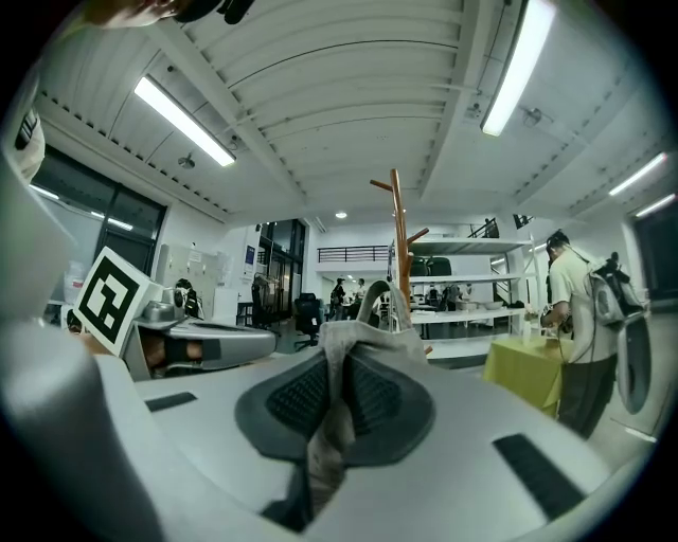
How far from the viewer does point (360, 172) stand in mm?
1884

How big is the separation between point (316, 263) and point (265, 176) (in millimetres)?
3648

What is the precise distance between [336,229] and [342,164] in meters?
3.717

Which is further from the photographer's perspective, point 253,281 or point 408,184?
point 253,281

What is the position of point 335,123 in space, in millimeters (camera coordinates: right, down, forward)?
(-45, -1394, 1203)

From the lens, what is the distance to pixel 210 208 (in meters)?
2.380

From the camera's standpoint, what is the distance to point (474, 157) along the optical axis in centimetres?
133.7

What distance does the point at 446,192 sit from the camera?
2065 millimetres

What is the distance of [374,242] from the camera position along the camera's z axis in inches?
208.98

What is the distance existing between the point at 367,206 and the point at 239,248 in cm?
288.9

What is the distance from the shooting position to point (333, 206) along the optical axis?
237.2 centimetres

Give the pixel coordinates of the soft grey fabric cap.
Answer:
[346, 349]

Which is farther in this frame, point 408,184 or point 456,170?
point 408,184

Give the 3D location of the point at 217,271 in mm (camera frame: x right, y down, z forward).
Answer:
(-2057, 14, 2325)

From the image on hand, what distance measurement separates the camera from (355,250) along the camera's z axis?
535.0 centimetres

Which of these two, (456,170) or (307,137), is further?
(456,170)

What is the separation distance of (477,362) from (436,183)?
2.647 metres

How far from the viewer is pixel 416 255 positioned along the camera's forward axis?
6.607 feet
